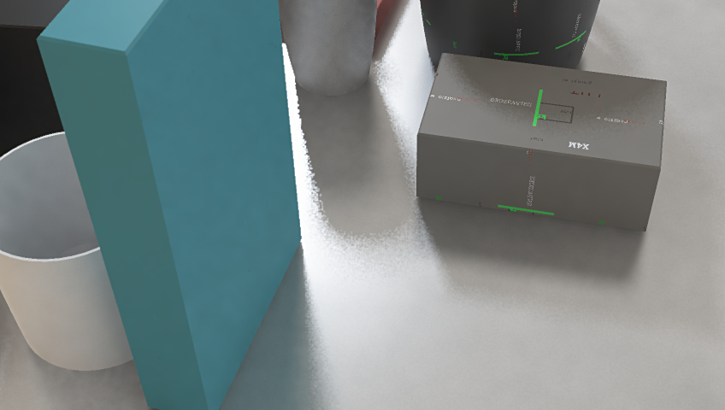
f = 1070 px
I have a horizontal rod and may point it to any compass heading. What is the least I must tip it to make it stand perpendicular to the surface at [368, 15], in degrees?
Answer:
3 degrees
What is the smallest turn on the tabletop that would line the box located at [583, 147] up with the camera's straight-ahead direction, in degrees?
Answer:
75 degrees
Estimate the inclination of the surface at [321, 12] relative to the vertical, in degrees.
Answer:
1 degree
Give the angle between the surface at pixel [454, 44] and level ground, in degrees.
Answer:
83 degrees
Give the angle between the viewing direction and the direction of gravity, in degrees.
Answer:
44 degrees
